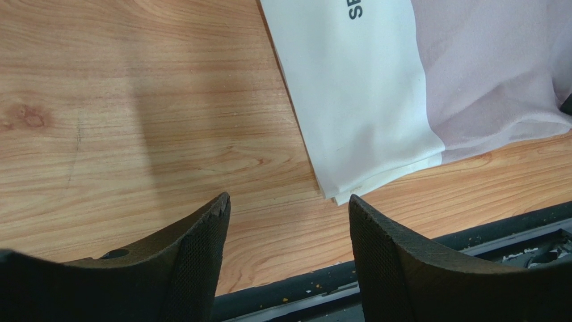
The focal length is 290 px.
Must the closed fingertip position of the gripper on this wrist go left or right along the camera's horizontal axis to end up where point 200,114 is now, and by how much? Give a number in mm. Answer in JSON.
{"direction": "left", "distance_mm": 42}

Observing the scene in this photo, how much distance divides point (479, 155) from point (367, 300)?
14.7 cm

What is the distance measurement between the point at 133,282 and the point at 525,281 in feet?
0.227

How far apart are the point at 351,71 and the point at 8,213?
0.175 metres

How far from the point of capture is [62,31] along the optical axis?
114 mm

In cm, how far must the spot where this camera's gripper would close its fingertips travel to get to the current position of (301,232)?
3.7

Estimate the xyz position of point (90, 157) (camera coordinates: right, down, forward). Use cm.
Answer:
(-9.1, -0.3, 13.1)

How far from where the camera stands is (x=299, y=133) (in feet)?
0.514

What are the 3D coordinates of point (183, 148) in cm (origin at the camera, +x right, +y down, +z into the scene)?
(-5.2, -0.8, 14.2)

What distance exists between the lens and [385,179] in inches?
7.20

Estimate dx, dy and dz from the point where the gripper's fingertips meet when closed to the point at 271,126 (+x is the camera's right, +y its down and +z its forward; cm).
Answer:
(-0.9, -3.8, 0.2)

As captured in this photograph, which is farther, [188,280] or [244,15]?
[244,15]

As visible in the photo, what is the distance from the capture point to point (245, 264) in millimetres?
172

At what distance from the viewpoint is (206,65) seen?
0.133m

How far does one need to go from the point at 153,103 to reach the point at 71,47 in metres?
0.036

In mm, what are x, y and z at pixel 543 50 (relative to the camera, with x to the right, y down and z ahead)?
(166, -74, 188)

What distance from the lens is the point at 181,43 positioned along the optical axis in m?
0.127

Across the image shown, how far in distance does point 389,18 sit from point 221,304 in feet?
0.631

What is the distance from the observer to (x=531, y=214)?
266mm

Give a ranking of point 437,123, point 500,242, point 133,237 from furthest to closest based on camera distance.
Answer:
point 500,242, point 437,123, point 133,237

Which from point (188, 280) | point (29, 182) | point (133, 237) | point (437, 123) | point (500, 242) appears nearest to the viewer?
point (188, 280)

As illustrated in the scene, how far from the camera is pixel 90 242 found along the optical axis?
14.2 centimetres

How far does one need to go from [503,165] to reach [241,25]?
0.675ft

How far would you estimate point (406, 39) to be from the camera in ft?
0.518

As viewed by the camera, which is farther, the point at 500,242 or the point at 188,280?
the point at 500,242

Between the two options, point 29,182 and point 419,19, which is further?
point 419,19

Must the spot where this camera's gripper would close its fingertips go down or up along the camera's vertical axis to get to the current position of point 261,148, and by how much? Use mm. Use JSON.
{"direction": "up", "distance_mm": 27}
